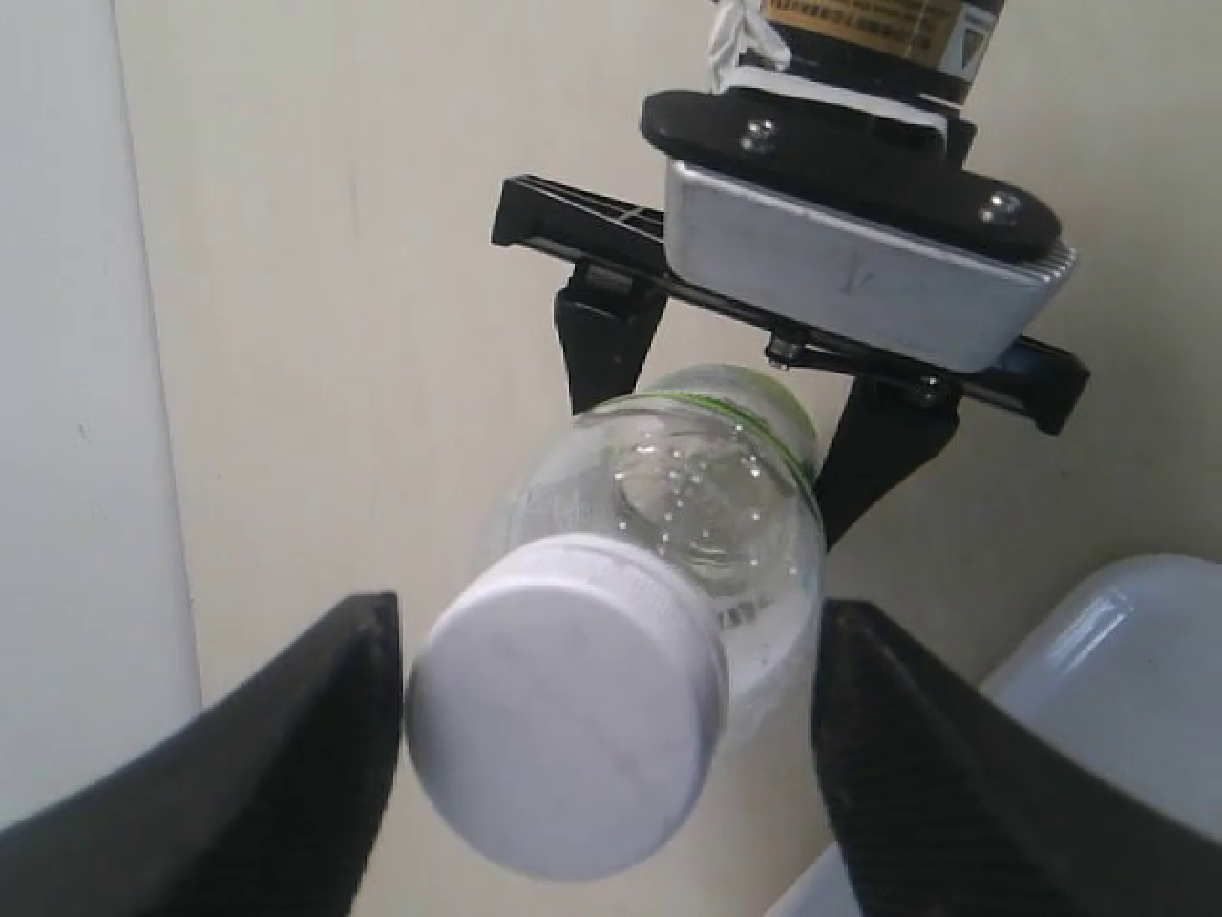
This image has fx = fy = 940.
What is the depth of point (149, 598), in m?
0.454
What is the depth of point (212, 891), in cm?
6.6
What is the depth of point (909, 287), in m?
0.170
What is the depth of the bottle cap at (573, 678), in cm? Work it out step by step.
Actual span ≈ 3.9 cm
Opposite edges: (511, 866), (619, 542)
Span in the image = √((619 - 511)² + (866 - 542)²) = 342 px
Distance = focal length · actual span / span in the image = 940 · 3.9 / 342 = 10.7 cm
